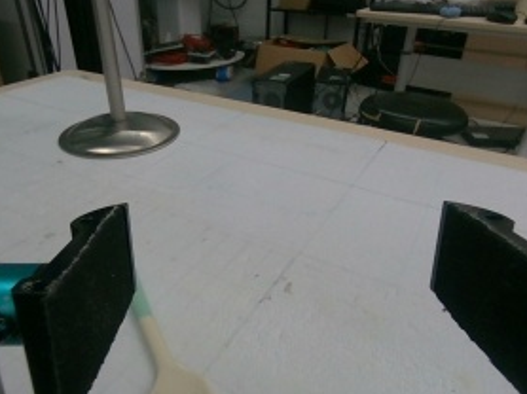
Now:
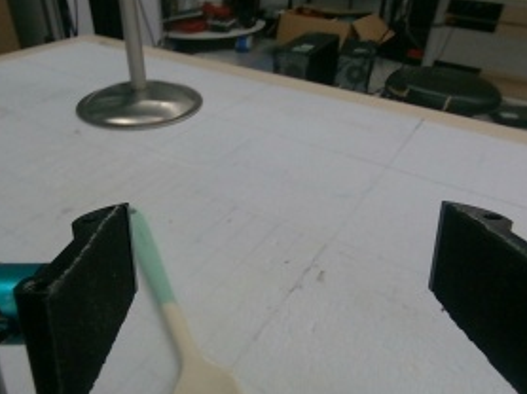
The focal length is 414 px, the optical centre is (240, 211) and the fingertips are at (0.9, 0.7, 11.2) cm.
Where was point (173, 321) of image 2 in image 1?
[150, 333]
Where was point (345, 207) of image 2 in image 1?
[312, 224]
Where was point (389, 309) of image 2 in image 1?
[351, 315]
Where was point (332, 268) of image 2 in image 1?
[299, 279]
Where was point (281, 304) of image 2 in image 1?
[251, 313]
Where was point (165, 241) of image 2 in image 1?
[143, 260]
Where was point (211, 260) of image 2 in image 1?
[186, 276]
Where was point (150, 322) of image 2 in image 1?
[129, 335]
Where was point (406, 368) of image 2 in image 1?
[365, 367]
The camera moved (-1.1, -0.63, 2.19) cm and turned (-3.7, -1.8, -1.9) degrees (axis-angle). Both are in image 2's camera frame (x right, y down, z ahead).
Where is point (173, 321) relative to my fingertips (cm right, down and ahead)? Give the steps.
Same point in image 1: (150, 333)
Lens distortion: small
Without the rotation = (150, 333) rotated by (3.7, 1.8, 1.9) degrees = (161, 301)
Parallax in y = 301 - 321 = -20 px
Pixels from centre = 301 - 211 = 90 px
Depth = (focal length × move down - pixels from centre × move ahead) / parallax = (414 × (-0.63) - 90 × 2.19) / (-20) = (-260.82 - 197.1) / (-20) = -457.92 / (-20) = 22.9 cm
Right of the camera = (x - centre x) × depth / focal length = (173 - 240) × 22.9 / 414 = -3.7 cm
Down from the camera = (y - centre y) × depth / focal length = (321 - 211) × 22.9 / 414 = 6.1 cm
Offset = (right, down, depth) - fingertips = (-3.7, 6.1, 22.9) - (0.9, 0.7, 11.2) = (-4.6, 5.4, 11.7) cm
Would the fingertips close on that exact spot? no
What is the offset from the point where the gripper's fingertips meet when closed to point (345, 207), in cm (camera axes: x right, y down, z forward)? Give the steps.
Same point in image 1: (312, 224)
Lens distortion: small
Without the rotation = (312, 224) rotated by (3.7, 1.8, 1.9) degrees = (325, 200)
Parallax in x = 325 - 345 = -20 px
Pixels from centre = 325 - 240 = 85 px
Depth = (focal length × move right - pixels from centre × move ahead) / parallax = (414 × (-1.1) - 85 × 2.19) / (-20) = (-455.4 - 186.15) / (-20) = -641.55 / (-20) = 32.1 cm
Right of the camera = (x - centre x) × depth / focal length = (345 - 240) × 32.1 / 414 = 8.1 cm
Down from the camera = (y - centre y) × depth / focal length = (207 - 211) × 32.1 / 414 = -0.3 cm
Offset = (right, down, depth) - fingertips = (8.1, -0.3, 32.1) - (0.9, 0.7, 11.2) = (7.2, -1.0, 20.9) cm
Would the fingertips close on that exact spot? no
